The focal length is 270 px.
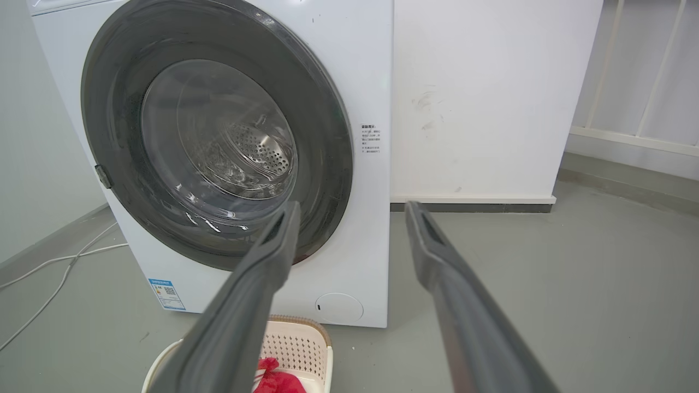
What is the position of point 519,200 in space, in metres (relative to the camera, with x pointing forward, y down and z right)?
(1.056, 0.023, 0.686)

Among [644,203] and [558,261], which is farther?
[644,203]

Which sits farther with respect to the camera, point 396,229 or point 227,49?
point 396,229

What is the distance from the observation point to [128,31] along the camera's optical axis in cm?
37.8

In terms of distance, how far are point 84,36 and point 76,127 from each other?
0.568 ft

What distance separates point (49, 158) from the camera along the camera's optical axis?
3.324 ft

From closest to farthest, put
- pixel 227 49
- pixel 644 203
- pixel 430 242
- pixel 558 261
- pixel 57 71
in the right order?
pixel 430 242
pixel 227 49
pixel 57 71
pixel 558 261
pixel 644 203

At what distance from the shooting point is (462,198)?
3.565ft

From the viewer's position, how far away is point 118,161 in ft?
1.630

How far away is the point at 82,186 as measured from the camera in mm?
1145

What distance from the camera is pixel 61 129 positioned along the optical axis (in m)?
1.047

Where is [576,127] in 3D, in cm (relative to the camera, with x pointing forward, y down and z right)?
(124.5, -31.8, 109.7)

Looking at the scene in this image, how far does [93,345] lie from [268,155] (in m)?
0.715

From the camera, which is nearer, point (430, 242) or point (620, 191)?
point (430, 242)

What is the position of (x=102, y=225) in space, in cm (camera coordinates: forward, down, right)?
(121.8, 14.4, -113.0)

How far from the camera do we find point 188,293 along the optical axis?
2.240 ft

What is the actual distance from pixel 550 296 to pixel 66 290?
59.84 inches

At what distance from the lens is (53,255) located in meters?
1.032

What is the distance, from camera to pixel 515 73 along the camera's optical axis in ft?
2.837

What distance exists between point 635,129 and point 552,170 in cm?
57.4

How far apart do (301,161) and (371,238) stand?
202 millimetres

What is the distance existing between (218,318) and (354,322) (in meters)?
0.655

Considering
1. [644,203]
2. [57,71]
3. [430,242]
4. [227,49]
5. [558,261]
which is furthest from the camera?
[644,203]
